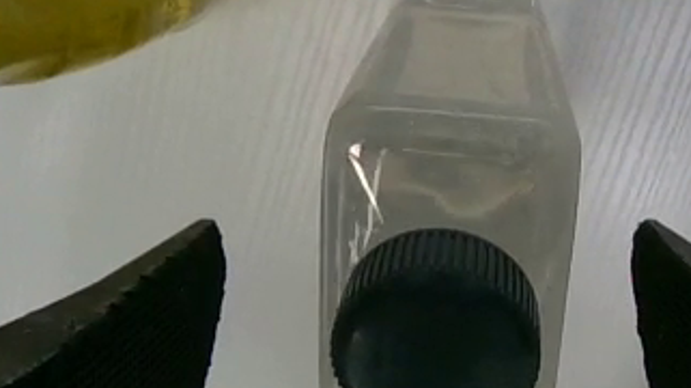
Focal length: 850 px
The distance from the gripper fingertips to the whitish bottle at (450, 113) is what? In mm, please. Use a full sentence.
From the end effector fingertips to the whitish bottle at (450, 113) it is 21 mm.
